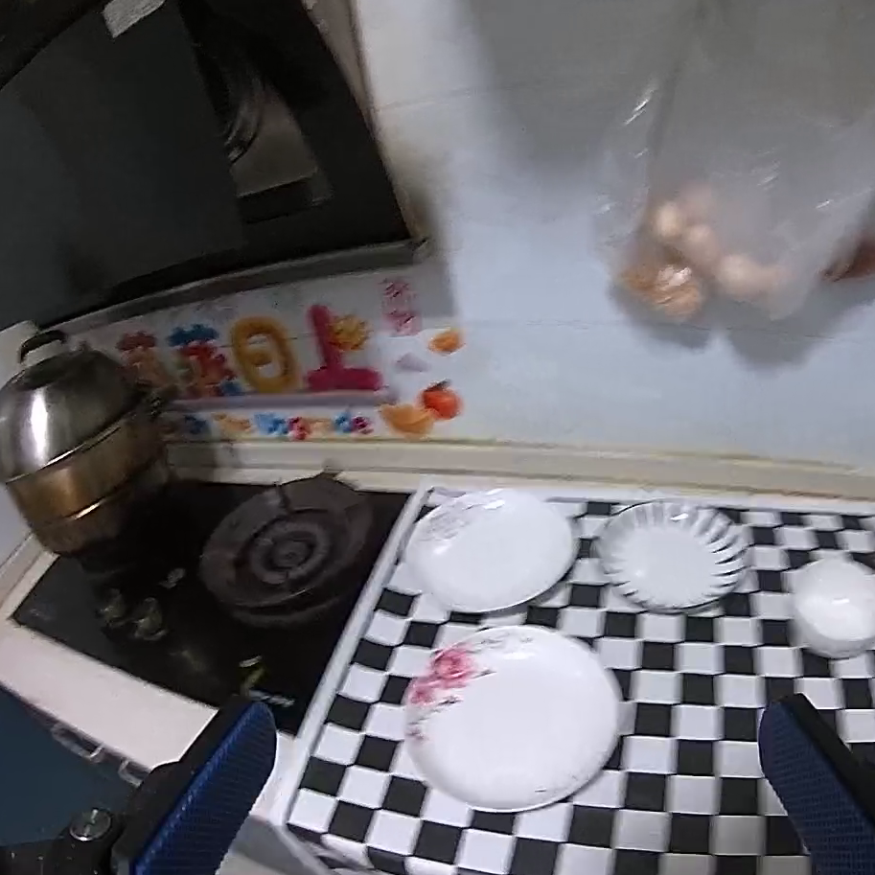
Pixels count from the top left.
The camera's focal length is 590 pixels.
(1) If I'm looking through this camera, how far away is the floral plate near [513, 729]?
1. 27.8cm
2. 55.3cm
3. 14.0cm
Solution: 2
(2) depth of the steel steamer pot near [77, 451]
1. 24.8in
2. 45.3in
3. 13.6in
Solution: 1
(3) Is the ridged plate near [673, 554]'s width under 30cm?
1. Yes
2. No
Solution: 1
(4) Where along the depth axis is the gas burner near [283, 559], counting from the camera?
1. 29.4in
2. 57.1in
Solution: 1
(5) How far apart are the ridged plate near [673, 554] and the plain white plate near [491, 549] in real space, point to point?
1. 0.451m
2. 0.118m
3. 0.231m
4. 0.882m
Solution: 3
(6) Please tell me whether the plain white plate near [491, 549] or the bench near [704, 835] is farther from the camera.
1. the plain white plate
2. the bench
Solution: 1
